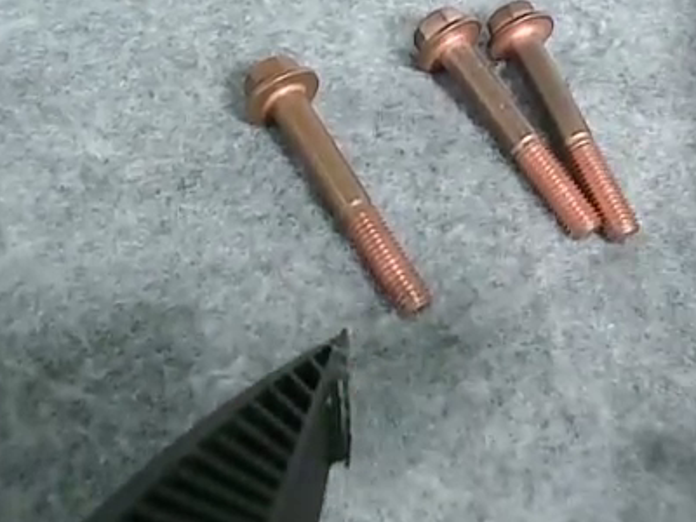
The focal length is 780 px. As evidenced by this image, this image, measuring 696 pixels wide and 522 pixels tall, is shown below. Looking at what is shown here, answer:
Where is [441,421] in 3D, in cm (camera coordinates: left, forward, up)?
(-2.2, 18.3, -3.7)

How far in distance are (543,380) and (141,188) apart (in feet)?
0.37

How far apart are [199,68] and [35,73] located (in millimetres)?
44

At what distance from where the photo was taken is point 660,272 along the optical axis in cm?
20.7

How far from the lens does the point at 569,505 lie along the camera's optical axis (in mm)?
177

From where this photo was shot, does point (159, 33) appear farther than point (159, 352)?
Yes

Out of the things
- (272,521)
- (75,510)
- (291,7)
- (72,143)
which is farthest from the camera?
(291,7)

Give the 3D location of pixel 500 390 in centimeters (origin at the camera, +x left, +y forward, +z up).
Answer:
(-3.7, 18.8, -3.1)

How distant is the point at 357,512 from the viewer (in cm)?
17.2

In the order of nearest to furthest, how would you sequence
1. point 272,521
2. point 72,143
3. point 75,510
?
1. point 272,521
2. point 75,510
3. point 72,143

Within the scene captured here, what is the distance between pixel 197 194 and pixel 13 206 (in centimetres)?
4.4

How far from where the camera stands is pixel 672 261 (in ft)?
0.69

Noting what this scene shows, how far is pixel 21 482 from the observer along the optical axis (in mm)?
169

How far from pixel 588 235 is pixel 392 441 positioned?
0.260 feet

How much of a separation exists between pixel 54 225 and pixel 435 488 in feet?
0.37

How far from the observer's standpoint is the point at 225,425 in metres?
0.11

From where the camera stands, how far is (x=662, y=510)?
177 millimetres

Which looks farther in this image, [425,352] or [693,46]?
[693,46]

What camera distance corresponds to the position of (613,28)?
249mm

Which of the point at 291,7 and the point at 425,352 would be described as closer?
the point at 425,352

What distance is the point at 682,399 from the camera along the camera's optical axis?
0.625 feet

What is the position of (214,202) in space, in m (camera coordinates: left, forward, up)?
(0.034, 0.206, 0.015)

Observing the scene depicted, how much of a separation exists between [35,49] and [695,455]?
20.4 centimetres
